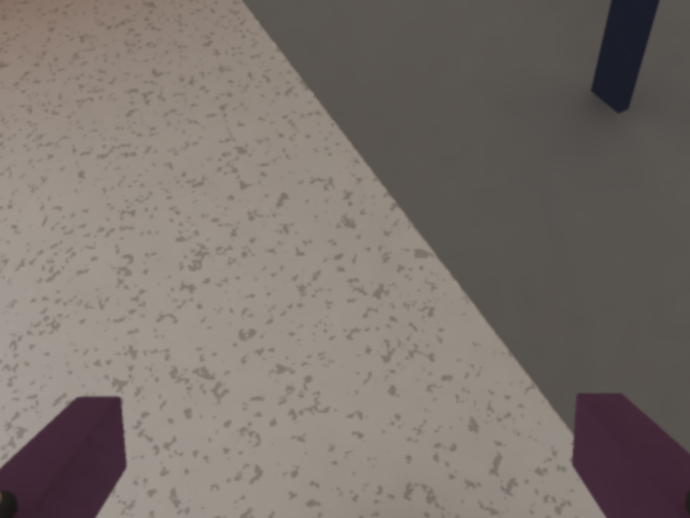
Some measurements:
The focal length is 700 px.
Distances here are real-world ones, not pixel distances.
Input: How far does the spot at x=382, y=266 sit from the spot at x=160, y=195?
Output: It's about 0.22 m.
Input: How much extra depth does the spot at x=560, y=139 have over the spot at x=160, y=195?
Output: I'd say 1.19 m.
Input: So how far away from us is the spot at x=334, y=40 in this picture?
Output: Depth: 2.18 m.
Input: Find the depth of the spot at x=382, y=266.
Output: Roughly 0.56 m.
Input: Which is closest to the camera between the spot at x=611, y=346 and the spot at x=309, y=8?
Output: The spot at x=611, y=346 sits closer.
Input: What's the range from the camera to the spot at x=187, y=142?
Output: The depth is 0.67 m.
